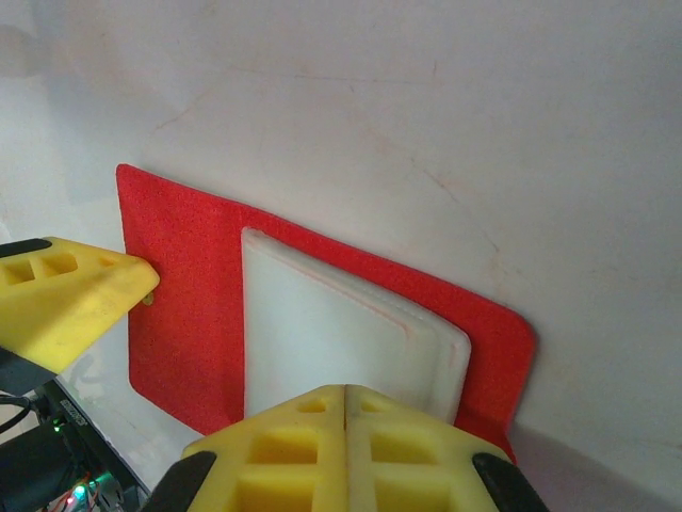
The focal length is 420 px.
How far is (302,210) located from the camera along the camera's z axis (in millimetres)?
115

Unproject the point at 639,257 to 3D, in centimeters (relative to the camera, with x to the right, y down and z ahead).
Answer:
(4.9, 0.0, 6.7)

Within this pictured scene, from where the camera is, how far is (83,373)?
32.2cm

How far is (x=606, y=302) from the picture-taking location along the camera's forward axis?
0.238 feet

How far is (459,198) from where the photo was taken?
85 mm

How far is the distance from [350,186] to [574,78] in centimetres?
5.1

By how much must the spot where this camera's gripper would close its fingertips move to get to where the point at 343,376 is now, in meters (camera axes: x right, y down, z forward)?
(0.000, -0.001, 0.020)

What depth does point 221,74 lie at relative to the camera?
0.121 m

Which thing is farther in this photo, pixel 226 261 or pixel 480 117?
pixel 226 261

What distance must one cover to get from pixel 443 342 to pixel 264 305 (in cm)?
5.9

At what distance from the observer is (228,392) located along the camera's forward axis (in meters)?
0.162

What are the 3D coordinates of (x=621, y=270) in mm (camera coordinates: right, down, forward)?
(47, 2, 70)

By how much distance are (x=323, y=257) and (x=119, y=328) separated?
17.8 cm

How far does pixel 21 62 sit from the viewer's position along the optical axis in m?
0.220

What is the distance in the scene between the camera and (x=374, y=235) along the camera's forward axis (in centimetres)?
10.1

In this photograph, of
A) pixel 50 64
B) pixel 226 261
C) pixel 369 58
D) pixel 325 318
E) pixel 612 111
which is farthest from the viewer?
pixel 50 64

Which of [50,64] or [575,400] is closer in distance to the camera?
[575,400]

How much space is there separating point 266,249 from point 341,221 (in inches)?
1.06

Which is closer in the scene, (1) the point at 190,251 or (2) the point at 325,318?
(2) the point at 325,318

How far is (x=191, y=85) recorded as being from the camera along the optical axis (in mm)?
132

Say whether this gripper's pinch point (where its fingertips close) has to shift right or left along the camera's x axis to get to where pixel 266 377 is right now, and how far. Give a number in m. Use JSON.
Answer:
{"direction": "left", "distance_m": 0.025}

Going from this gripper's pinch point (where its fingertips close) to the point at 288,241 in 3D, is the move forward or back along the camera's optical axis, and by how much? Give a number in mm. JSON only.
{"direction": "forward", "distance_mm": 25}

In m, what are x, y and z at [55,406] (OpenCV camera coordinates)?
(-0.259, 0.138, 0.379)

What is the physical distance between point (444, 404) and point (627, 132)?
0.212 ft

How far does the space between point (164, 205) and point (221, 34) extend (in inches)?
2.52

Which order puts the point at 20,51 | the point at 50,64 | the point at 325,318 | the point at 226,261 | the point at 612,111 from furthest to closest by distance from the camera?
the point at 20,51 → the point at 50,64 → the point at 226,261 → the point at 325,318 → the point at 612,111

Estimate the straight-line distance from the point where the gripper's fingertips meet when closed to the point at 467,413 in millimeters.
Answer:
29
